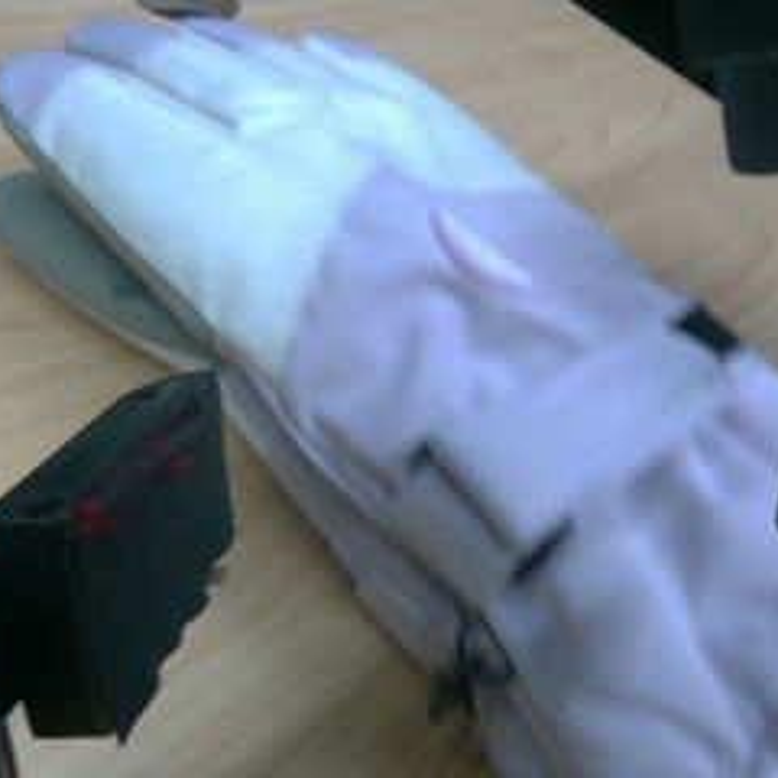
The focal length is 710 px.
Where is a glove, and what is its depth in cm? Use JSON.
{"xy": [513, 423], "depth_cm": 13.2}
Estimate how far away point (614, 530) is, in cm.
12.9
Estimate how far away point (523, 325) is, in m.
0.148
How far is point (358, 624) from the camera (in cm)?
17.5
